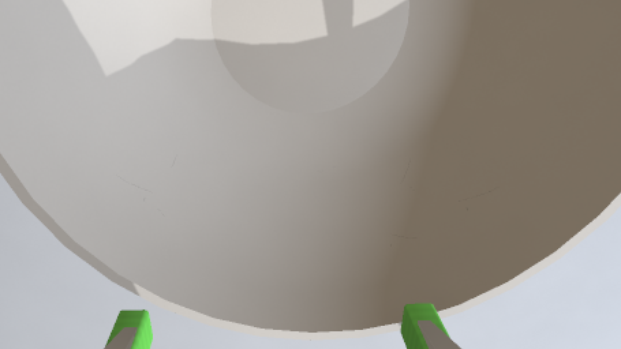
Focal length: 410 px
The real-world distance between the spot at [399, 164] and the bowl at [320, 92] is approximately 3.9 cm.
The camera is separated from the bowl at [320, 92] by 15.0 cm.
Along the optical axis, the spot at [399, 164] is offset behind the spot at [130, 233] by 3.9 cm.
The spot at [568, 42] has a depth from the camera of 12.5 cm.
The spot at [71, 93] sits 10.7 cm from the camera.
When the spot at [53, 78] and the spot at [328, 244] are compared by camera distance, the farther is the spot at [328, 244].
